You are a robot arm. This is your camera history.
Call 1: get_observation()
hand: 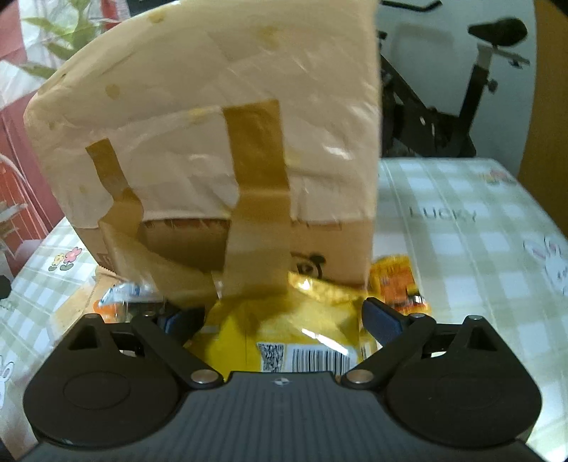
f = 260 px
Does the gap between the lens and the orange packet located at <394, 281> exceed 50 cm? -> No.
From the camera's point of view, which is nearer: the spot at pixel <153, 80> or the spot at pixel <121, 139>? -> That's the spot at pixel <153, 80>.
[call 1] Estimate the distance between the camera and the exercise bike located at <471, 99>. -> Roughly 68.0 cm.
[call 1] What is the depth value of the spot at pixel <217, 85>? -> The depth is 10.6 cm.
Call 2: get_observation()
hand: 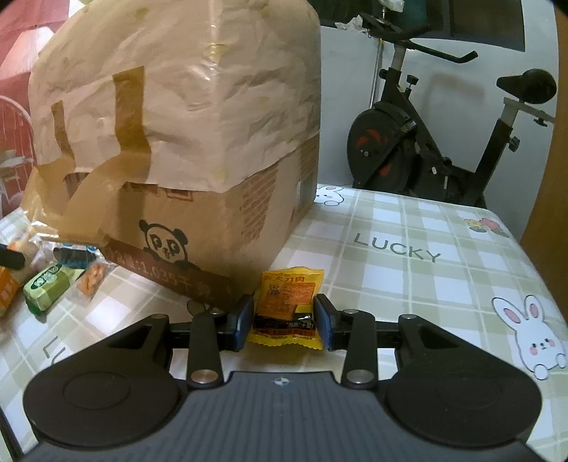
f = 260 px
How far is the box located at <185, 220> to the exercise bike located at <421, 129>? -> 110.6 cm or so.
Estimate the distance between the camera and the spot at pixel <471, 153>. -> I'd estimate 95.1 cm.
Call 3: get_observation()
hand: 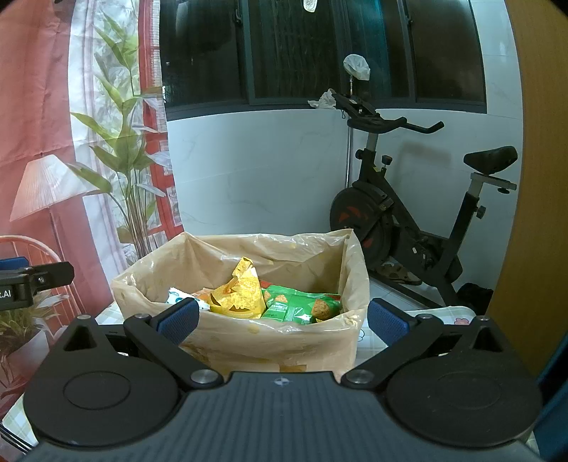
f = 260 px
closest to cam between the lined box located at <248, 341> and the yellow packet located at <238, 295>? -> The lined box is in front.
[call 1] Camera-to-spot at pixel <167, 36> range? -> Roughly 8.6 cm from the viewpoint.
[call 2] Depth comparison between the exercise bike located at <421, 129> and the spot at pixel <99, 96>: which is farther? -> I think the exercise bike located at <421, 129>.
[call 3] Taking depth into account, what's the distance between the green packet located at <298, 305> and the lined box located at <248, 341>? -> That's roughly 12.3 cm.
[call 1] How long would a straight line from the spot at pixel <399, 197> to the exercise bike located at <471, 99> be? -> Approximately 78.9 cm.
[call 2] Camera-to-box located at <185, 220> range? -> I'd estimate 14.7 cm.
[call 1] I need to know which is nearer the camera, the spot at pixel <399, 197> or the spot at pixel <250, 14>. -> The spot at pixel <250, 14> sits closer.
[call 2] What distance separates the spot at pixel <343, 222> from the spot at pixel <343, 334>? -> About 21.3 cm, straight-line.
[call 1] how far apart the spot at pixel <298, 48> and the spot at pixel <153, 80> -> Around 7.2 cm, point to point.
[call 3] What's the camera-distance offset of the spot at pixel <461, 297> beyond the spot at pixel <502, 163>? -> Looks like 41.8 cm.
